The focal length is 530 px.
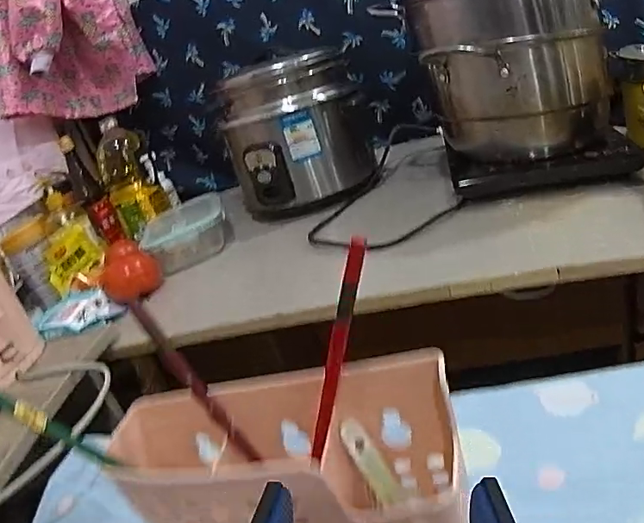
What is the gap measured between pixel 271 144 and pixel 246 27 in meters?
0.380

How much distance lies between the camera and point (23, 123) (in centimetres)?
101.6

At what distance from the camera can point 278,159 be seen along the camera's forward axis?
0.838 m

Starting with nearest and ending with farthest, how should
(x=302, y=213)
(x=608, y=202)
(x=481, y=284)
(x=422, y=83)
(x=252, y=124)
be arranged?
(x=481, y=284) < (x=608, y=202) < (x=252, y=124) < (x=302, y=213) < (x=422, y=83)

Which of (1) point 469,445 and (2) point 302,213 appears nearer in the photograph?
(1) point 469,445

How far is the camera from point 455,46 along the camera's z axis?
647 mm

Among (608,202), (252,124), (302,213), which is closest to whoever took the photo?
(608,202)

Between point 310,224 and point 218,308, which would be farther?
point 310,224

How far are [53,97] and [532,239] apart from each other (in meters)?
0.979

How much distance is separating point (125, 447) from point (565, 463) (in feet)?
0.945

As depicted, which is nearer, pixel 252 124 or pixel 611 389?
pixel 611 389

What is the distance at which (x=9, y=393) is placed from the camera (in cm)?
61.4

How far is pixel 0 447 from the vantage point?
496 mm

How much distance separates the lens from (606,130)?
68.5 centimetres

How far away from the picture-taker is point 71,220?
0.881m

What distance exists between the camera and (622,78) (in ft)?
2.442

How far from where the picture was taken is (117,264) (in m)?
0.795

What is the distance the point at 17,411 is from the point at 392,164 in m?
0.875

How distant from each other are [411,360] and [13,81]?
1.029 m

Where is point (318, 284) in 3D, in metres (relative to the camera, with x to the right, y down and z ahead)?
(-0.004, 0.028, 0.638)

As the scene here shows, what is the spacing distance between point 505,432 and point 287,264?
0.424m

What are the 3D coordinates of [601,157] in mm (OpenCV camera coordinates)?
(371, -157, 650)

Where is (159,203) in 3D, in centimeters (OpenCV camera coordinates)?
(-31.9, -12.2, 102.4)
